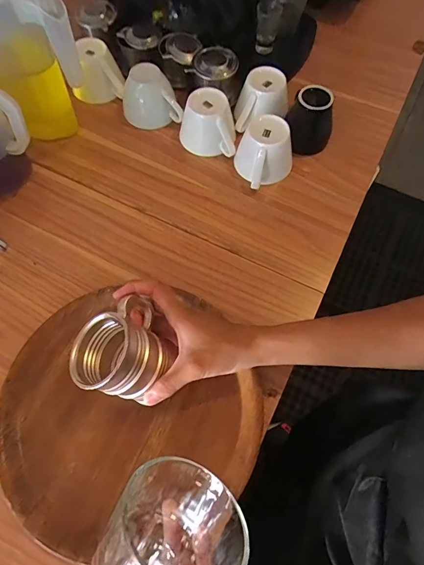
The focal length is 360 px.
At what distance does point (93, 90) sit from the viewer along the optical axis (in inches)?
24.39

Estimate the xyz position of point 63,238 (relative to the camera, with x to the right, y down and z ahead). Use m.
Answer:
(-0.212, -0.063, 0.520)

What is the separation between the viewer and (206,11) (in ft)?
2.162

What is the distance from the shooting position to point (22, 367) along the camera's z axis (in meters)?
0.428

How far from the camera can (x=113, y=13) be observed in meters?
0.642

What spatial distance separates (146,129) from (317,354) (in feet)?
1.510

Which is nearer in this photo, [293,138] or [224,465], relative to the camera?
[224,465]

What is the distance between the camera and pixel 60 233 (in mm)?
524

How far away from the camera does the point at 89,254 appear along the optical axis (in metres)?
0.510

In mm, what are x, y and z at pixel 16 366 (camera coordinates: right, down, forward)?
(-230, 99, 428)

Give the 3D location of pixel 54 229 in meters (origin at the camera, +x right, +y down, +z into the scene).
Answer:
(-0.229, -0.077, 0.527)

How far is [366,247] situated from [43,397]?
5.030 feet

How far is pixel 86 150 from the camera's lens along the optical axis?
58.7cm

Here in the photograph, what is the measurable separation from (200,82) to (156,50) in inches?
4.48

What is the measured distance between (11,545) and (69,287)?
0.288 m

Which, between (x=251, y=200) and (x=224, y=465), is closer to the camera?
(x=224, y=465)

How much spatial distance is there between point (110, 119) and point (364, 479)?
0.633m

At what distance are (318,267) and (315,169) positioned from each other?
0.558 ft

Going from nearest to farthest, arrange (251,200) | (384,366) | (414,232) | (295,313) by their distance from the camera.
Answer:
(384,366) < (295,313) < (251,200) < (414,232)

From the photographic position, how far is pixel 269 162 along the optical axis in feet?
1.741

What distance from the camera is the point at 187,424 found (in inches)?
16.37

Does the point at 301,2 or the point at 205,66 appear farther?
the point at 301,2

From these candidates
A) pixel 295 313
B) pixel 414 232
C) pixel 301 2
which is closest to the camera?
pixel 295 313
